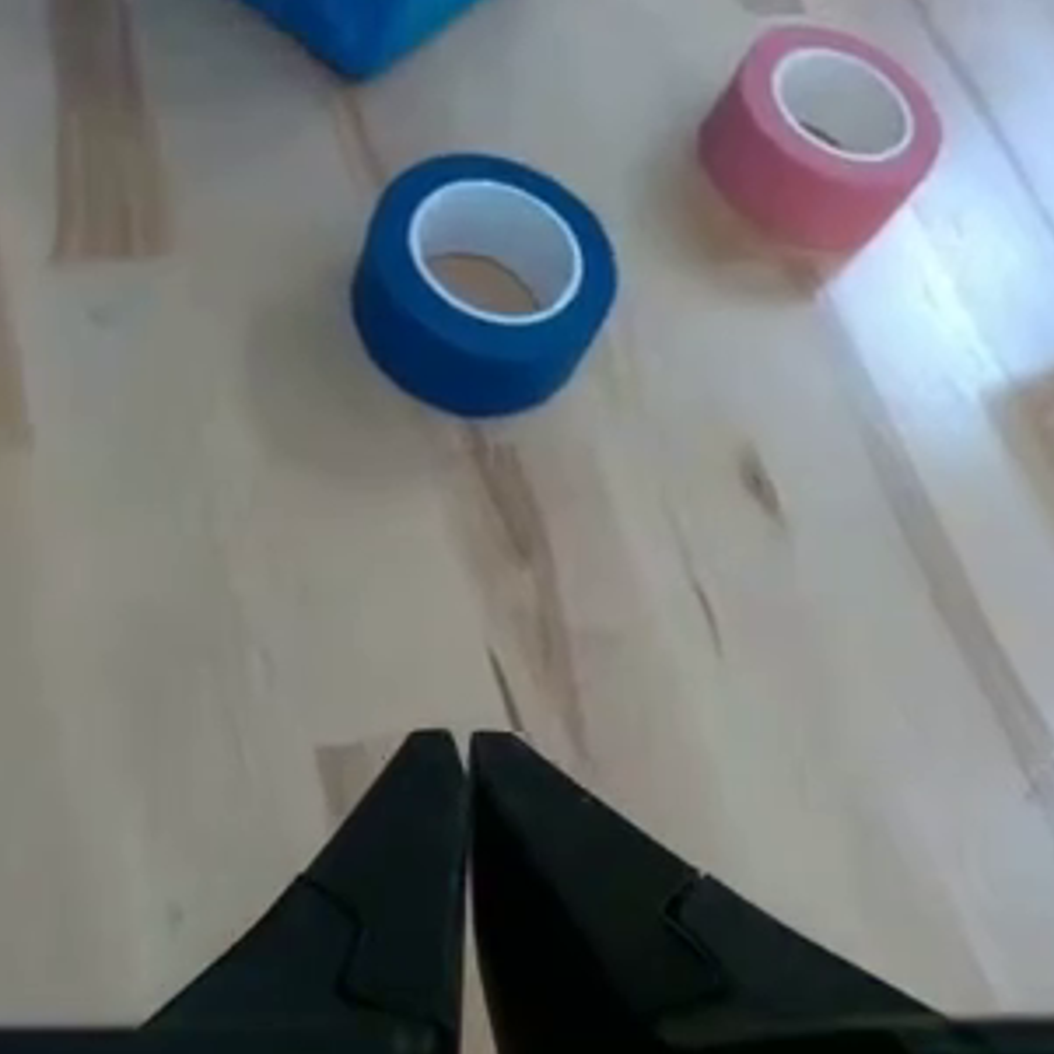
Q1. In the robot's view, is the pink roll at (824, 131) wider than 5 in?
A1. nope

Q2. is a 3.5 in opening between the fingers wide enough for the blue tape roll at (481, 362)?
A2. yep

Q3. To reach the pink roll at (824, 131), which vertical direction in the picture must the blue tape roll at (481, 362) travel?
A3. up

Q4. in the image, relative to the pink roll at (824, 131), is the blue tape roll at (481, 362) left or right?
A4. left

